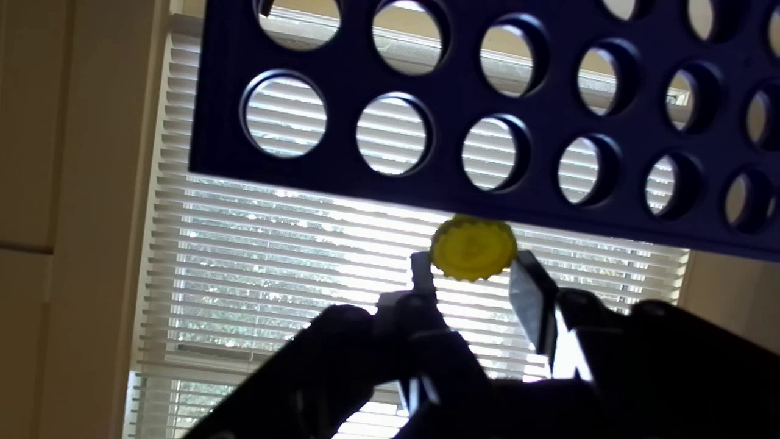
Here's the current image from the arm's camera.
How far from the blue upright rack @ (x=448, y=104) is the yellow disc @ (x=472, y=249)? About 52 millimetres
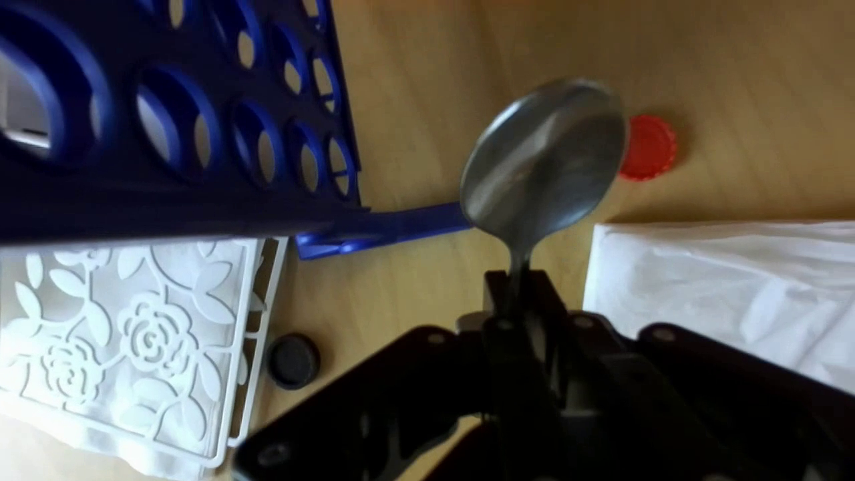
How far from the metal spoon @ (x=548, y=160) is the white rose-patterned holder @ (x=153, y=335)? About 234 millimetres
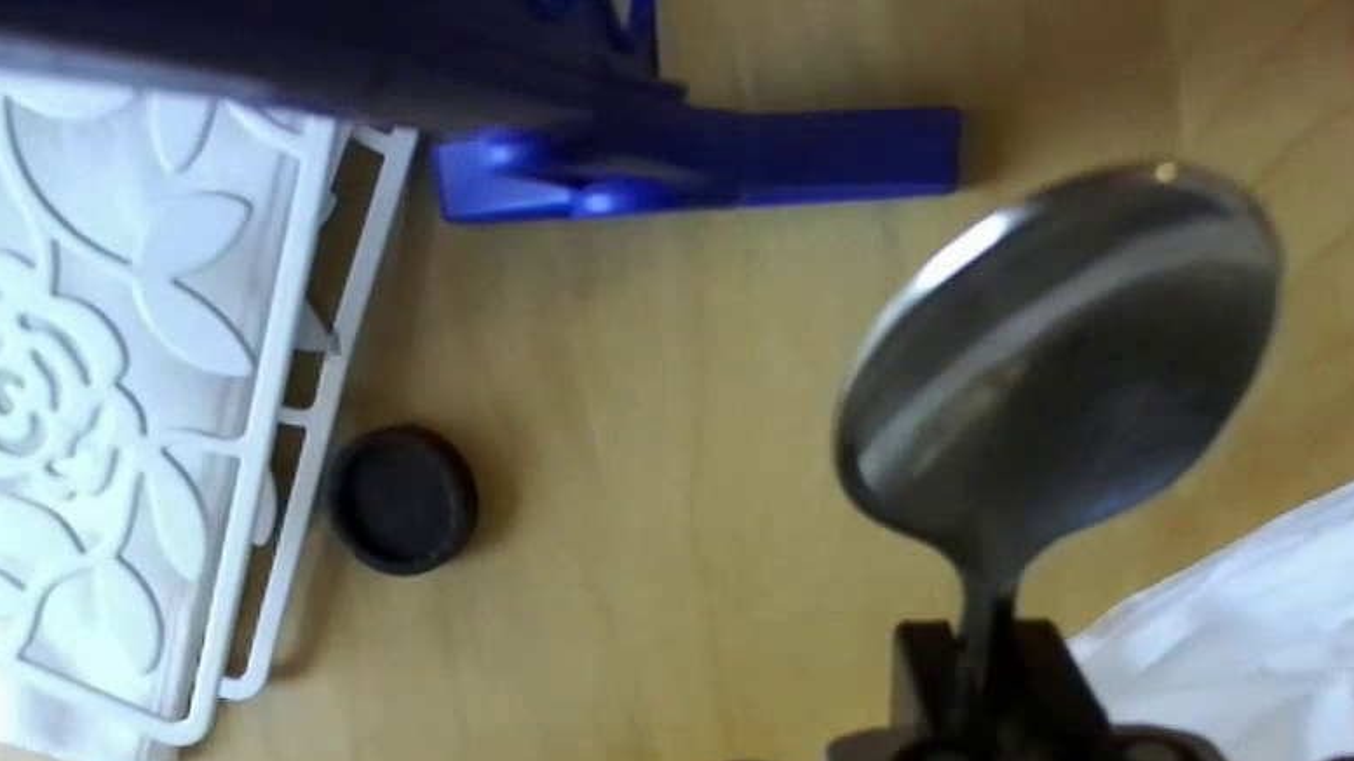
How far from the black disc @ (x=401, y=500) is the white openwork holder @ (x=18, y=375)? About 74 millimetres
